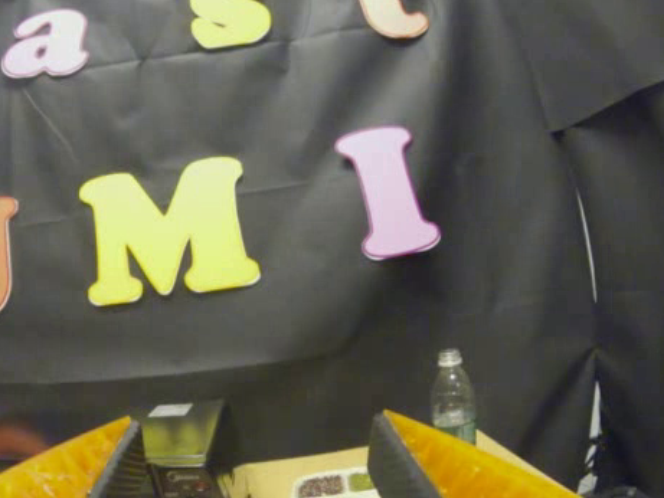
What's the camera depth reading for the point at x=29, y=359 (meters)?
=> 0.776
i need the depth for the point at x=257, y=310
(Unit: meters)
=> 0.885
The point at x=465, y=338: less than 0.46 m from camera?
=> Nope.
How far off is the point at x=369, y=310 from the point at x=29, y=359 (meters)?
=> 0.712
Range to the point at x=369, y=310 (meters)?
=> 0.914
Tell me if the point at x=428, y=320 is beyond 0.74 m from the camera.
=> Yep.
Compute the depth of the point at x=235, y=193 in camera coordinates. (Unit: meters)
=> 0.922
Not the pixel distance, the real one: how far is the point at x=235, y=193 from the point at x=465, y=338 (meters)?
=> 0.594
